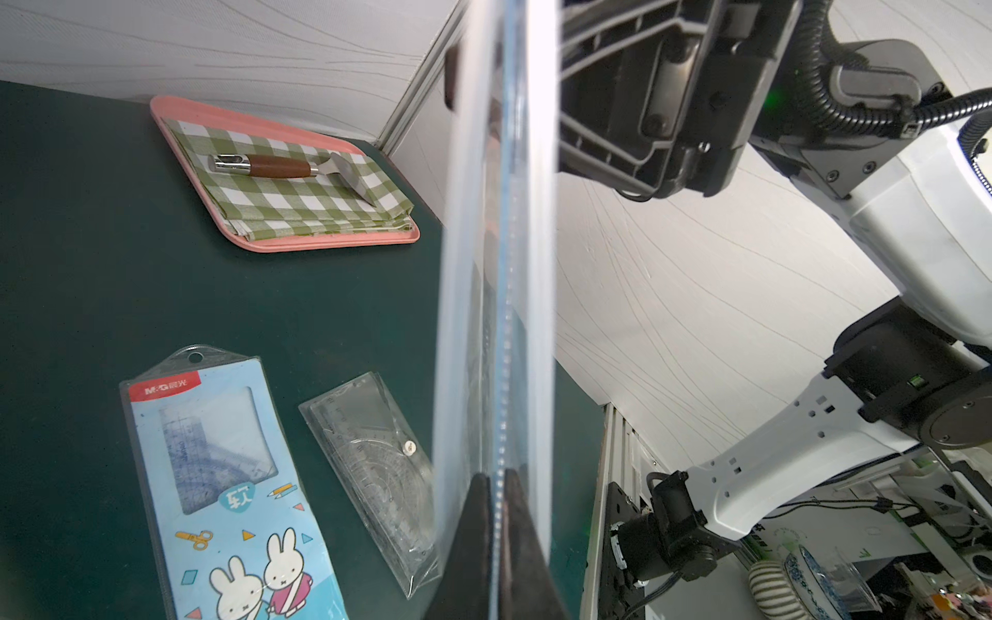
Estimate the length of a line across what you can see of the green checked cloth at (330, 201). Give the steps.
Actual size ≈ 28.6 cm
Opposite edges: (198, 177), (409, 216)
Apparent size = sqrt((409 - 198)^2 + (216 - 177)^2) = 215 px
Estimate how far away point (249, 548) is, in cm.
22.3
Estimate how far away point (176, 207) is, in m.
0.340
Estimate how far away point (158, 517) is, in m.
0.210
